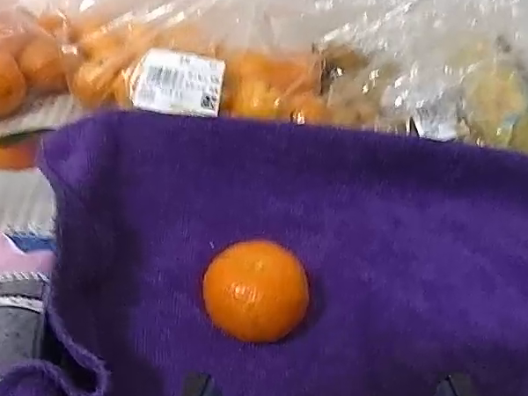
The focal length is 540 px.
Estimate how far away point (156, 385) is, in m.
0.191
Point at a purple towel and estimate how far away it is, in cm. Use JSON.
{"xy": [443, 260], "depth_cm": 27.6}
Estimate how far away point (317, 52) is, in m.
0.332
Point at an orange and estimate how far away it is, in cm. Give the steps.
Pixel: (257, 283)
Edges: (202, 297), (307, 286)
Size in pixels = √((307 − 202)² + (297 − 286)²) = 106 px
Physical size ≈ 4.1 cm
Distance = focal length × physical size ÷ size in pixels = 540 × 4.1 ÷ 106 = 20.9 cm
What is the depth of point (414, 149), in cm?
29.1
